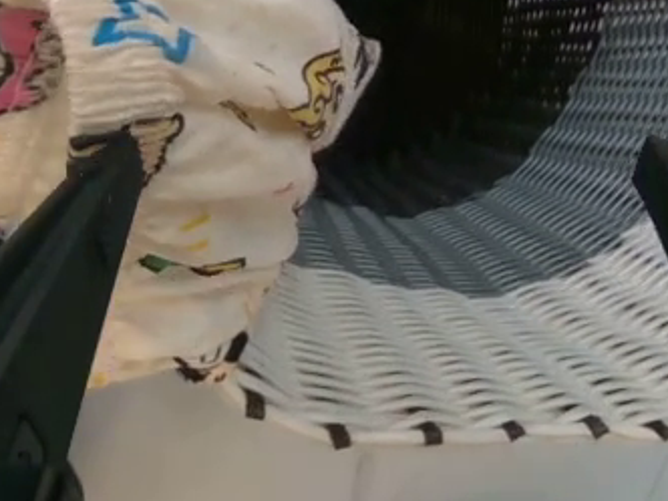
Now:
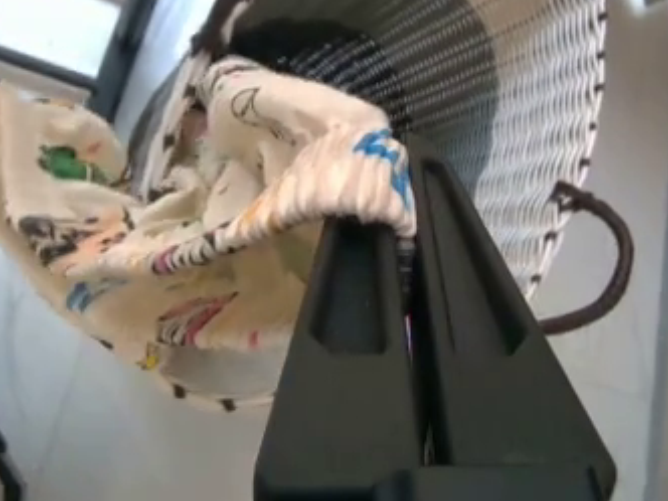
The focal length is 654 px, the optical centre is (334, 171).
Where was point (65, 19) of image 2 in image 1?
out of view
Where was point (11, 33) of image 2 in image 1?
out of view
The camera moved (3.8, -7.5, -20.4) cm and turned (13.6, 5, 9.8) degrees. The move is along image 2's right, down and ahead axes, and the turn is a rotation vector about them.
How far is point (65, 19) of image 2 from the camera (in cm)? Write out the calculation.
Same point in image 1: out of view, so can't triangulate
Depth ≈ 90.3 cm
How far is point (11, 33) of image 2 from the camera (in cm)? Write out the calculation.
Same point in image 1: out of view, so can't triangulate
Depth ≈ 87.1 cm
